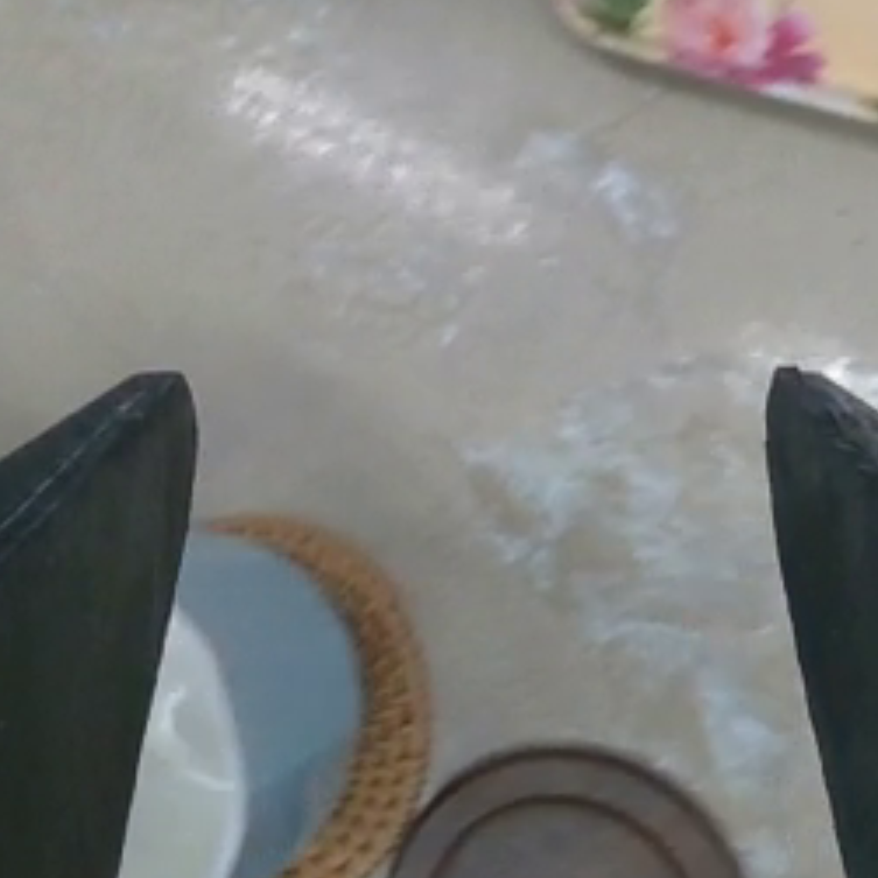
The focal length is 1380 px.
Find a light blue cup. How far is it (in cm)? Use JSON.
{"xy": [274, 634], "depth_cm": 26.7}
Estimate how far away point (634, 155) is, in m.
0.36
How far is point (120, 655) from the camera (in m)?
0.12
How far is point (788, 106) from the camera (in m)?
0.35
